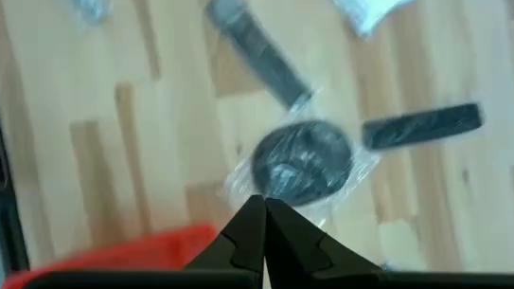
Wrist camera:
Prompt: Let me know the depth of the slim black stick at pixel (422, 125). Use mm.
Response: 303 millimeters

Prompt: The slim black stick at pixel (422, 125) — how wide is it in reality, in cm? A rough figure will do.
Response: 3 centimeters

